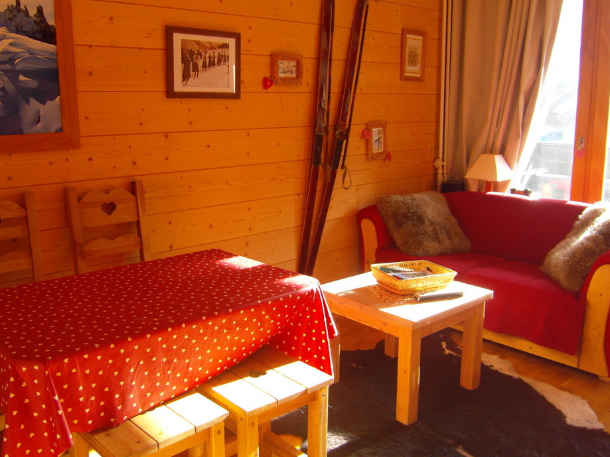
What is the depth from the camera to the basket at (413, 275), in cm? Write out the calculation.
Opposite edges: (375, 280), (456, 273)
Physical span parallel to the image plane ~ 39.0 cm
Span in pixels = sqrt((456 - 375)**2 + (280 - 273)**2) = 81 px
Focal length ~ 550 px
Distance from the camera = focal length * physical span / span in pixels = 550 * 39.0 / 81 = 264.8 cm
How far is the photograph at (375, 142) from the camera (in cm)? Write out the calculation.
Opposite edges: (374, 120), (376, 158)
Physical span parallel to the image plane ~ 25.8 cm
Span in pixels = sqrt((376 - 374)**2 + (158 - 120)**2) = 38 px
Distance from the camera = focal length * physical span / span in pixels = 550 * 25.8 / 38 = 373.4 cm
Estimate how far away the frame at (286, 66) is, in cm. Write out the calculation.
Opposite edges: (270, 69), (303, 69)
Physical span parallel to the image plane ~ 18.9 cm
Span in pixels = 303 - 270 = 33 px
Distance from the camera = focal length * physical span / span in pixels = 550 * 18.9 / 33 = 315.0 cm
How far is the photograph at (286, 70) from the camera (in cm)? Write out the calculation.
Opposite edges: (270, 69), (303, 69)
Physical span parallel to the image plane ~ 18.9 cm
Span in pixels = 303 - 270 = 33 px
Distance from the camera = focal length * physical span / span in pixels = 550 * 18.9 / 33 = 315.0 cm
